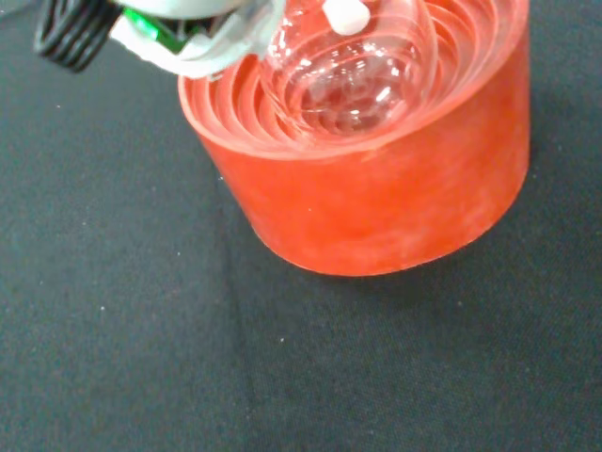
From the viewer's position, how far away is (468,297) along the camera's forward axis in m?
0.15

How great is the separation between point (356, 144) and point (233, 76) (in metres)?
0.06

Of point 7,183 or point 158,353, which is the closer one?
point 158,353

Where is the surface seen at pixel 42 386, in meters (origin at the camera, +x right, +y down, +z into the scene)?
(-0.078, 0.048, 0.174)

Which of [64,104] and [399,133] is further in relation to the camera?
[64,104]

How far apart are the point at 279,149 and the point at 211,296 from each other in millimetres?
58

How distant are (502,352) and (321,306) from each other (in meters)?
0.05

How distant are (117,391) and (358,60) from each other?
114 millimetres

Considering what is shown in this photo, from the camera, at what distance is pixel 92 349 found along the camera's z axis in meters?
0.18

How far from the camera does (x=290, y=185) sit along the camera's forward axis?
0.14 meters

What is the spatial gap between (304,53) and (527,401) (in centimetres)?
10.3

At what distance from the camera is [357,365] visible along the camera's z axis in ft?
0.49

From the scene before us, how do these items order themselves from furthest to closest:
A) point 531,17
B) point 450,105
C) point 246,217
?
point 531,17
point 246,217
point 450,105

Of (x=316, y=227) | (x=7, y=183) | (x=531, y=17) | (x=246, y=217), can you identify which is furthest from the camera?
(x=7, y=183)

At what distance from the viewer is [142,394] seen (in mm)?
162

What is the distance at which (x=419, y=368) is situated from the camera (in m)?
0.14

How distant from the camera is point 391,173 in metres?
0.13

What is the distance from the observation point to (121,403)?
16.2cm

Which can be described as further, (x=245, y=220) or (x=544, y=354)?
(x=245, y=220)

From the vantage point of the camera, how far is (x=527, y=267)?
0.15 metres

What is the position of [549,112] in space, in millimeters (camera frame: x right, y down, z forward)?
(77, -36, 182)

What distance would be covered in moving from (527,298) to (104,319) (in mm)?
125

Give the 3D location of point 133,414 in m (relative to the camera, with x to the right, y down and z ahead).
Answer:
(-0.047, 0.052, 0.159)
